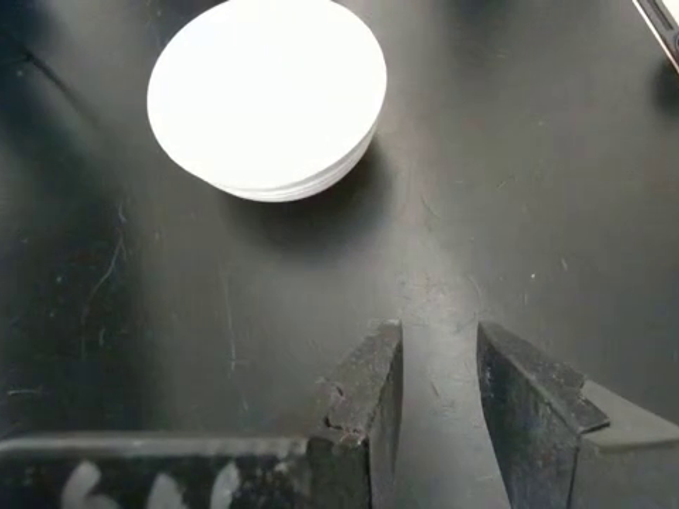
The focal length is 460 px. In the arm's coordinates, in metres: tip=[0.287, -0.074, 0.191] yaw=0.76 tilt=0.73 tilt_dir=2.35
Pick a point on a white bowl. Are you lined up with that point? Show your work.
White bowl: pixel (265, 96)
Going straight down, the gripper lands at: (421, 404)
Error right in the picture ≈ -0.100 m
Error up in the picture ≈ 0.192 m
Picture right, in the arm's axes = (cos(yaw), sin(yaw)) = (cos(0.76), sin(0.76)) = (0.725, 0.689)
Picture up, in the arm's axes = (-sin(yaw), cos(yaw)) = (-0.689, 0.725)
Move = error right × picture right + error up × picture up = -0.100 × (0.725, 0.689) + 0.192 × (-0.689, 0.725) = (-0.205, 0.070) m
Goal = tip + move = (0.287, -0.074) + (-0.205, 0.070) = (0.082, -0.004) m
Length of the move = √((-0.205)² + 0.070²) = 0.217 m
Lined up (within 0.02 m)? 0.217 ≥ 0.02, so no
